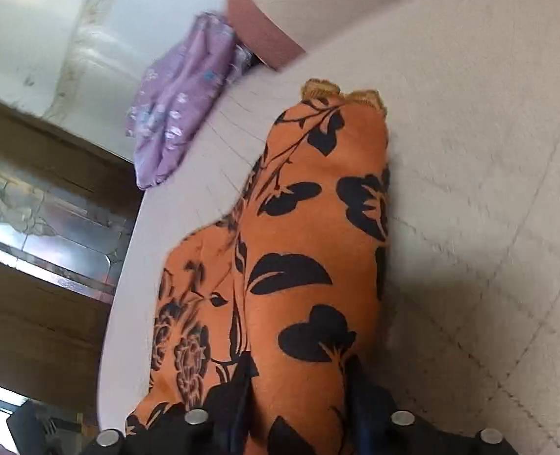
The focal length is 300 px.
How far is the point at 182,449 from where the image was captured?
5.7 cm

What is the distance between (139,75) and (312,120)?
106.6 cm

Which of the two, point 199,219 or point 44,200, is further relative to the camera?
point 44,200

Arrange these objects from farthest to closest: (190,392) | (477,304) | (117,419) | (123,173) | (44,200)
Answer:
(123,173) > (44,200) > (117,419) > (190,392) > (477,304)

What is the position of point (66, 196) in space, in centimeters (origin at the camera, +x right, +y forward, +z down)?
(-87.2, 101.8, -16.7)

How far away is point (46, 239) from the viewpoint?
3.016 ft

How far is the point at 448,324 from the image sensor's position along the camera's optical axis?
0.425 feet

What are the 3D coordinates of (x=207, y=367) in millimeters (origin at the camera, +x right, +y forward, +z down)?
(-45, 165, 83)

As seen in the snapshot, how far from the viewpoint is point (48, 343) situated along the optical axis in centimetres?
80.4

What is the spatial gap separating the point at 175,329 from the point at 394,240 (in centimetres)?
18.4

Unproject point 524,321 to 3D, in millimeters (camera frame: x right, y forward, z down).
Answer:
(112, 99, 38)

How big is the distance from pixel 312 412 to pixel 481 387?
0.274 ft

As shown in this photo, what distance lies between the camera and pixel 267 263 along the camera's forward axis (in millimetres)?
122

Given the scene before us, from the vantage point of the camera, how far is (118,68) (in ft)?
2.96

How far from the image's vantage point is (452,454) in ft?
0.17

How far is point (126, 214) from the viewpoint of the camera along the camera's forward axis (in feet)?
3.89

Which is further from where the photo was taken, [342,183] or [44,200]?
[44,200]

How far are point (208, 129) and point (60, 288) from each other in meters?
0.84

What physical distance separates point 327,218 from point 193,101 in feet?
1.96

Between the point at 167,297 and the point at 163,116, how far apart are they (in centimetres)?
52.2

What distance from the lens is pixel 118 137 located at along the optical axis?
3.929 ft

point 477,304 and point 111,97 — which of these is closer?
point 477,304

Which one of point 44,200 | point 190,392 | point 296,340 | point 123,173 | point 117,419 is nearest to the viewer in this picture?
point 296,340
